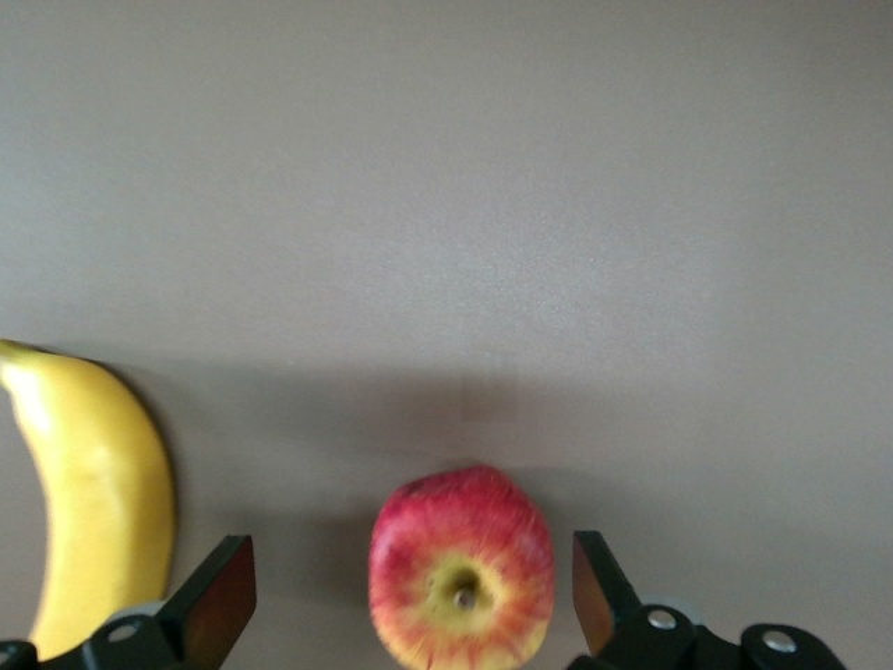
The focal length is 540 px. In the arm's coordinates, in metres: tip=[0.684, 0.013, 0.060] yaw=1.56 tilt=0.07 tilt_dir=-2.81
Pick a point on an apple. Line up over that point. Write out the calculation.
Apple: pixel (461, 572)
Spot straight below the gripper: (424, 510)
Gap right in the picture ≈ 0.012 m
Gap up in the picture ≈ -0.020 m
Picture right, in the arm's axes = (cos(yaw), sin(yaw)) = (cos(1.56), sin(1.56)) = (0.011, 1.000)
Picture up, in the arm's axes = (-sin(yaw), cos(yaw)) = (-1.000, 0.011)
Move = gap right · picture right + gap up · picture up = 0.012 · (0.011, 1.000) + (-0.020) · (-1.000, 0.011) = (0.020, 0.012) m
New position = tip + move = (0.684, 0.013) + (0.020, 0.012) = (0.704, 0.025) m
Distance to move = √(0.020² + 0.012²) = 0.023 m
Lined up before the move (within 0.02 m)? 0.023 ≥ 0.02, so no
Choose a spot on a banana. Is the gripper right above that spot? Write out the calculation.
Banana: pixel (98, 489)
Spot straight below the gripper: (424, 510)
Gap right in the picture ≈ -0.129 m
Gap up in the picture ≈ 0.006 m
Picture right, in the arm's axes = (cos(yaw), sin(yaw)) = (cos(1.56), sin(1.56)) = (0.011, 1.000)
Picture up, in the arm's axes = (-sin(yaw), cos(yaw)) = (-1.000, 0.011)
Move = gap right · picture right + gap up · picture up = -0.129 · (0.011, 1.000) + 0.006 · (-1.000, 0.011) = (-0.007, -0.129) m
New position = tip + move = (0.684, 0.013) + (-0.007, -0.129) = (0.677, -0.116) m
Distance to move = √((-0.007)² + (-0.129)²) = 0.129 m
Lined up (within 0.02 m)? 0.129 ≥ 0.02, so no
